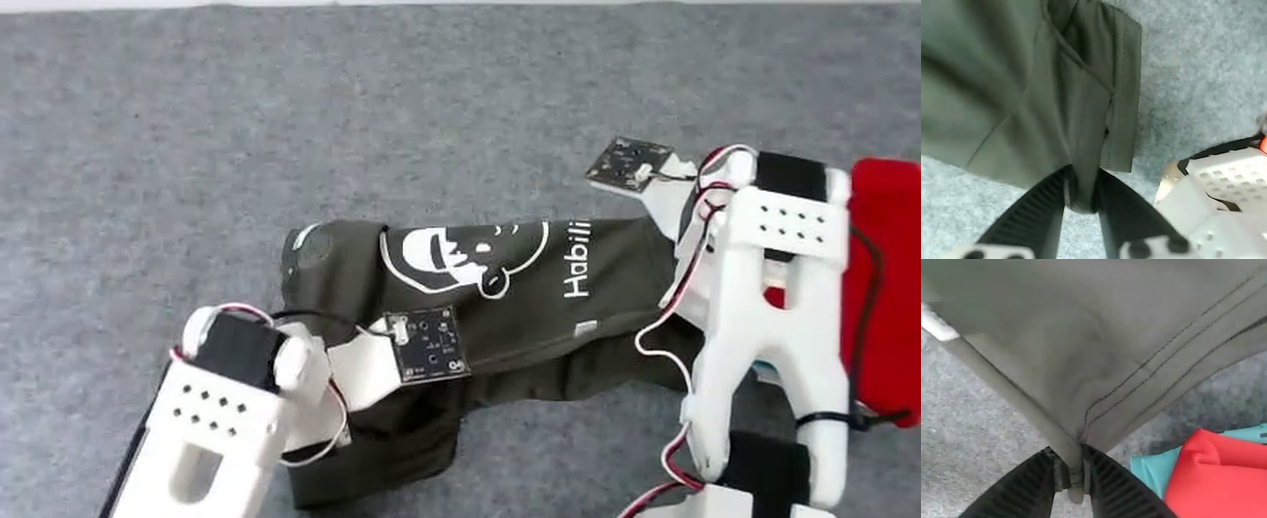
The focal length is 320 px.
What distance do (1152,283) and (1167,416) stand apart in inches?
3.25

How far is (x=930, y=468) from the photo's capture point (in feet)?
0.711

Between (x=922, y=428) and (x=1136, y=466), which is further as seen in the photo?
(x=922, y=428)

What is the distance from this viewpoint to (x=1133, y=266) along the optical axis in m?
0.151

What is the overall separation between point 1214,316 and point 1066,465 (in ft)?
0.340

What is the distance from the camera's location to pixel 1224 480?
14.1 cm

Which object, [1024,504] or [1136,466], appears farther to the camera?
[1136,466]

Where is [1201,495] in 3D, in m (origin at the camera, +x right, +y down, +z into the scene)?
(0.048, 0.048, 0.141)

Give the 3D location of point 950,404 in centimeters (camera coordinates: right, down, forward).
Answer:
(-8.9, 1.0, 19.8)

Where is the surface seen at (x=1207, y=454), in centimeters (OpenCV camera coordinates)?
(5.2, 3.0, 14.5)

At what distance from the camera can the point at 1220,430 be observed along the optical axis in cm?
19.9

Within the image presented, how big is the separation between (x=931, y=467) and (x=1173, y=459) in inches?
6.40

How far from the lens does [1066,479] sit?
0.121m

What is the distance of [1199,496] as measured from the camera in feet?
0.462

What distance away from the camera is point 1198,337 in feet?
0.532

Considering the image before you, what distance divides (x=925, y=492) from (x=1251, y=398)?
0.748 ft

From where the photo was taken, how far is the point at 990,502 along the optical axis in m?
0.090

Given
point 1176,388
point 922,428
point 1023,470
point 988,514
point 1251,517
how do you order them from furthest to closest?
1. point 922,428
2. point 1176,388
3. point 1251,517
4. point 1023,470
5. point 988,514

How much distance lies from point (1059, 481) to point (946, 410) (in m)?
0.117

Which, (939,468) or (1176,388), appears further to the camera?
(939,468)

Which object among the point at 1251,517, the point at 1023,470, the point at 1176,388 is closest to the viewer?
the point at 1023,470

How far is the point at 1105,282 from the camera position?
15.4 cm

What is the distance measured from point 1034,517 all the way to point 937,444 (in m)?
0.146
